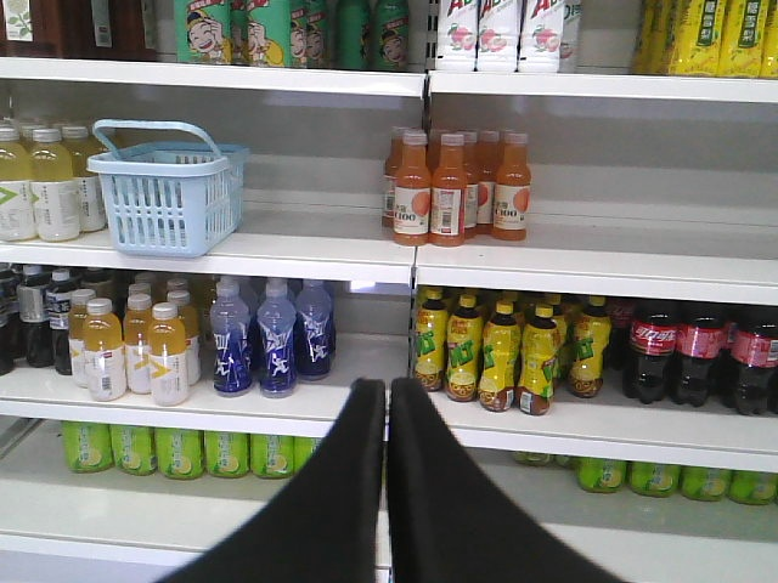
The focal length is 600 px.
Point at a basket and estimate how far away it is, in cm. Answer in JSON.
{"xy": [172, 193], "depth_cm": 91.8}
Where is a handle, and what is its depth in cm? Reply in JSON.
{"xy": [123, 124], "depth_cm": 90.5}
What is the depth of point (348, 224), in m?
1.206
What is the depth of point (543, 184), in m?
1.263
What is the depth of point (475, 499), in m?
0.076
